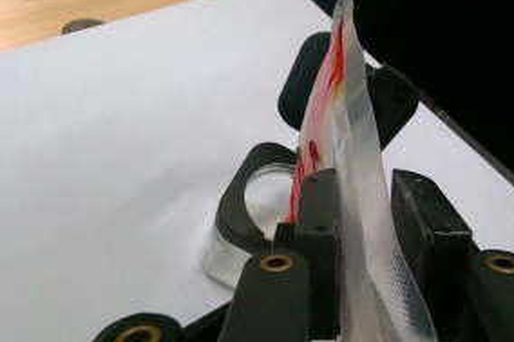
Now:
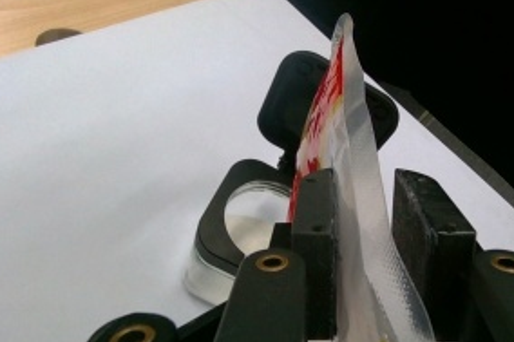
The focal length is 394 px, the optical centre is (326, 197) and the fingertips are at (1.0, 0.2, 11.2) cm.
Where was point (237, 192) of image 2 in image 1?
[257, 174]
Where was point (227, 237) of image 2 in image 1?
[247, 216]
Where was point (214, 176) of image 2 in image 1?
[234, 159]
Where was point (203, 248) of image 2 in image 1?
[224, 227]
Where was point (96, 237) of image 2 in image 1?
[117, 219]
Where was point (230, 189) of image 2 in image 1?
[250, 170]
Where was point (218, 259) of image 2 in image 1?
[237, 237]
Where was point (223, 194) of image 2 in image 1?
[243, 175]
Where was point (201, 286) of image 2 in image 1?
[220, 268]
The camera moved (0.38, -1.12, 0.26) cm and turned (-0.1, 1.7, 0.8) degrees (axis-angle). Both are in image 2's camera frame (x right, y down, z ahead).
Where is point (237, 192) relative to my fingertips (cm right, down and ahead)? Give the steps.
Match in image 1: (257, 174)
Lens distortion: small
With the camera's turn undone = (257, 174) rotated by (0.1, -1.7, -0.8) degrees = (245, 174)
Shift in y = 174 − 192 = -18 px
Pixels from centre = 174 − 197 = -23 px
Depth = (focal length × move down − pixels from centre × move ahead) / shift = (394 × (-1.12) − (-23) × 0.26) / (-18) = (-441.28 − (-5.98)) / (-18) = -435.3 / (-18) = 24.2 cm
Right of the camera = (x − centre x) × depth / focal length = (237 − 326) × 24.2 / 394 = -5.5 cm
Down from the camera = (y − centre y) × depth / focal length = (192 − 197) × 24.2 / 394 = -0.3 cm
From the fingertips = (right, down, depth) − fingertips = (-5.5, -0.3, 24.2) − (1.0, 0.2, 11.2) = (-6.5, -0.5, 13.0) cm
Between the fingers? no
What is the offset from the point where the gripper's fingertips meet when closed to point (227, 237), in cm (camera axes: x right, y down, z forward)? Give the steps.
Match in image 1: (247, 216)
Lens distortion: small
With the camera's turn undone = (247, 216) rotated by (0.1, -1.7, -0.8) degrees = (235, 217)
Shift in y = 217 − 237 = -20 px
Pixels from centre = 217 − 197 = 20 px
Depth = (focal length × move down − pixels from centre × move ahead) / shift = (394 × (-1.12) − 20 × 0.26) / (-20) = (-441.28 − 5.2) / (-20) = -446.48 / (-20) = 22.3 cm
Right of the camera = (x − centre x) × depth / focal length = (227 − 326) × 22.3 / 394 = -5.6 cm
Down from the camera = (y − centre y) × depth / focal length = (237 − 197) × 22.3 / 394 = 2.3 cm
From the fingertips = (right, down, depth) − fingertips = (-5.6, 2.3, 22.3) − (1.0, 0.2, 11.2) = (-6.6, 2.1, 11.1) cm
Between the fingers? no
